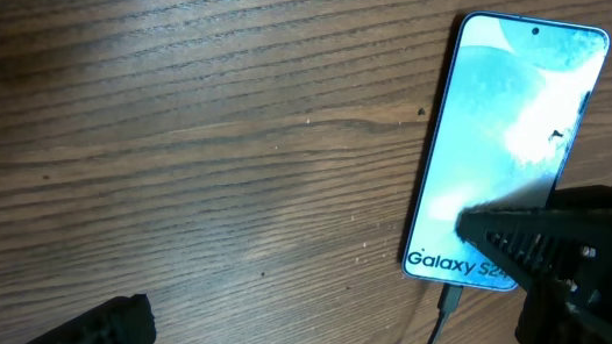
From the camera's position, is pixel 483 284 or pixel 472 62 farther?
pixel 483 284

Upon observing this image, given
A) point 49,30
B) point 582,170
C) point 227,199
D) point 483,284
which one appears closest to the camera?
point 49,30

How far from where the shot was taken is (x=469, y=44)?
190 millimetres

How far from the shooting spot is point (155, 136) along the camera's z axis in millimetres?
153

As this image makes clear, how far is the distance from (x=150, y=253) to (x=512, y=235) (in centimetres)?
18.9

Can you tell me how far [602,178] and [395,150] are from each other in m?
0.237

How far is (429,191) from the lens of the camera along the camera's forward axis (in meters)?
0.218

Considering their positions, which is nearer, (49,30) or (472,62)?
(49,30)

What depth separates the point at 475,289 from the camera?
29.1 cm

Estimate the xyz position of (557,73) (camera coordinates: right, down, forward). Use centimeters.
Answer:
(13.1, -5.1, 19.1)

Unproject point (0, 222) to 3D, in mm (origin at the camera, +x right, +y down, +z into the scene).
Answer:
(-111, 19, 141)

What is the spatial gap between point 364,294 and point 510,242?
0.304ft

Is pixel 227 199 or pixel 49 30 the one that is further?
pixel 227 199

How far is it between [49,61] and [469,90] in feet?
0.607

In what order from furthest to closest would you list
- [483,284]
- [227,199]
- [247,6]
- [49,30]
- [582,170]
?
[582,170] > [483,284] > [227,199] > [247,6] > [49,30]

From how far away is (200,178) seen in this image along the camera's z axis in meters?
0.167

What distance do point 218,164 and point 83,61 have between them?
0.203 ft

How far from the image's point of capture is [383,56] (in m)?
0.183

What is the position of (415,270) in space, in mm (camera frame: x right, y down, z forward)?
(70, 63, 236)

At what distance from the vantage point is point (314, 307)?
223mm

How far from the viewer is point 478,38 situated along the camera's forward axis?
0.620 ft

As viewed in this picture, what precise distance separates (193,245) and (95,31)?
95mm

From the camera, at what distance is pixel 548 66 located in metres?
0.190
